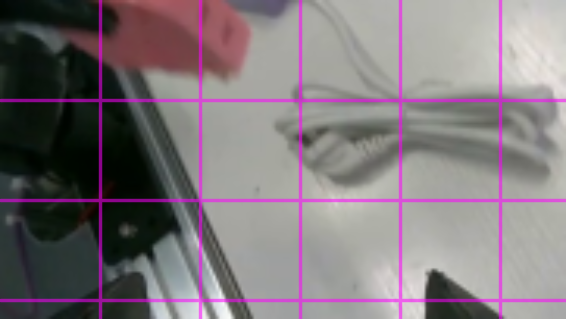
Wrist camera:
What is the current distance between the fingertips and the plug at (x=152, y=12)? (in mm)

94

